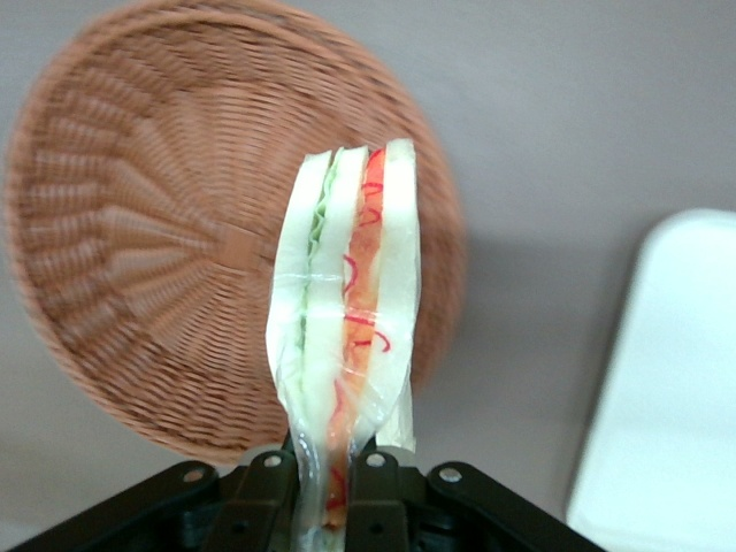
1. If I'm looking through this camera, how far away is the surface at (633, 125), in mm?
About 277 mm.
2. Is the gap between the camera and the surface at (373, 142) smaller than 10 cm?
No.
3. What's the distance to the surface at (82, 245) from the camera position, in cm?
About 31.7 cm.
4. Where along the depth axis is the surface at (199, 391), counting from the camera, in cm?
About 33.6 cm.
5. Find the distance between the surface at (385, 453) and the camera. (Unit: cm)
About 11.9 cm.
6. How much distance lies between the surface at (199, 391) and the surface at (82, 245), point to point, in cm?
About 13.5 cm.
